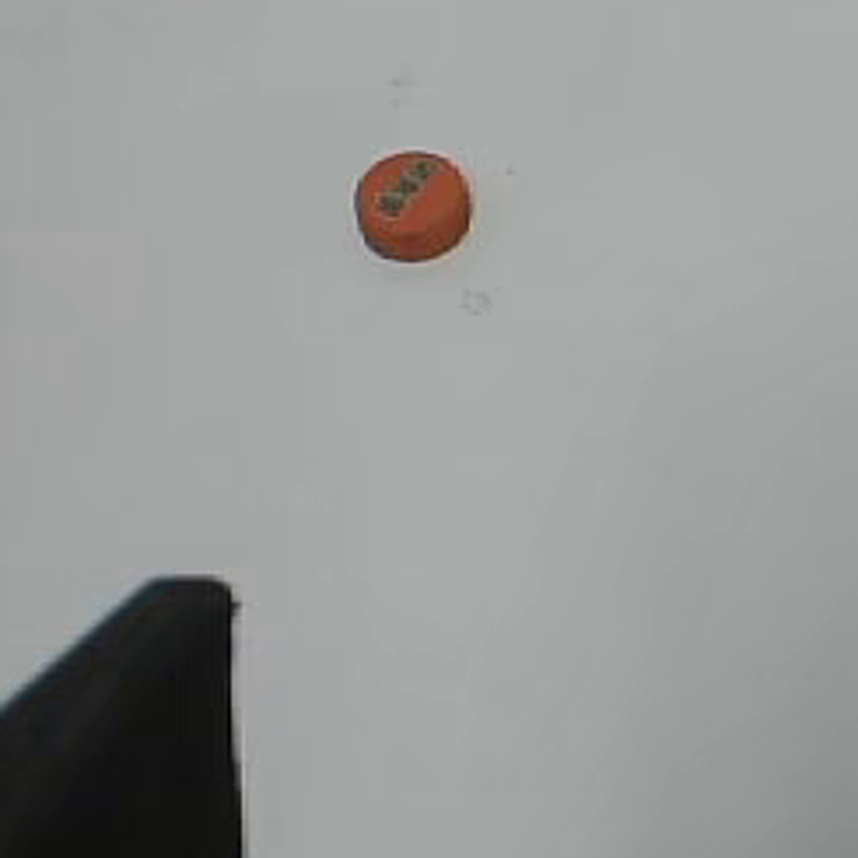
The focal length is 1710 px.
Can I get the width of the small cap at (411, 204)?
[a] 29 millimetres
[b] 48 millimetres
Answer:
a
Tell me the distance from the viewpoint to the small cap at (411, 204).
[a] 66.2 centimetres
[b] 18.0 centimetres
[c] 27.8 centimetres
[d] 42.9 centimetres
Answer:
d
